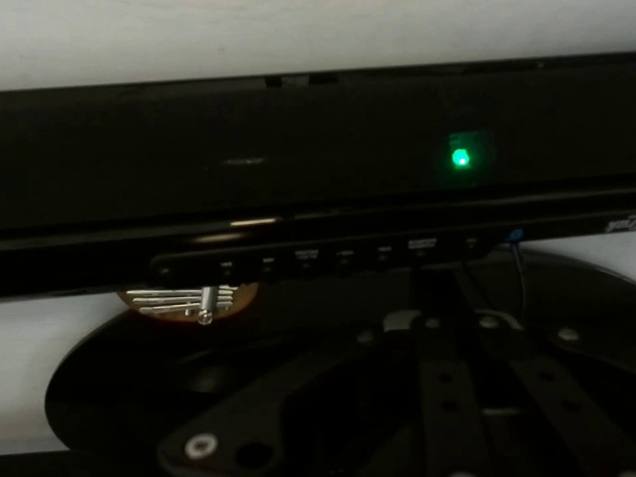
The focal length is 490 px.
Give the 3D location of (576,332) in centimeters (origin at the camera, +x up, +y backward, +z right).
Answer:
(-2.3, -11.7, 6.4)

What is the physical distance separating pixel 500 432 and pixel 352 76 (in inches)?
5.59

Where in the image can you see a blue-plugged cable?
(515, 236)

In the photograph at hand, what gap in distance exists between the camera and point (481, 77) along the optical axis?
0.178 m

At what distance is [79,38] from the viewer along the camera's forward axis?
196 mm

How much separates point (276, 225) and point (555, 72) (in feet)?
0.397

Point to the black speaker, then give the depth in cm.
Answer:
[318,146], 16.7 cm

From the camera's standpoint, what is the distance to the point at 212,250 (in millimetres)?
158

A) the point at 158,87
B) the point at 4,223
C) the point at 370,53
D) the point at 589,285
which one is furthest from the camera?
the point at 589,285

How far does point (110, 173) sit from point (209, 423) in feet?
0.333

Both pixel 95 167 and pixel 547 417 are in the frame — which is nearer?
pixel 547 417

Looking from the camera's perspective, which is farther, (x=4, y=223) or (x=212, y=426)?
(x=4, y=223)

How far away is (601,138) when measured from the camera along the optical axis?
0.167 metres

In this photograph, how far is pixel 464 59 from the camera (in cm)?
21.0

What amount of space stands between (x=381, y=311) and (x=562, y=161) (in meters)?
0.133

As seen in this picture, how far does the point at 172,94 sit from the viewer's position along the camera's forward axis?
17.7 cm

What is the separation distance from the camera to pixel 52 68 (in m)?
0.202

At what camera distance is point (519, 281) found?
0.267m

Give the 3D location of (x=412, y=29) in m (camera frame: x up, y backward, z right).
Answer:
(0.087, -0.202, 0.040)
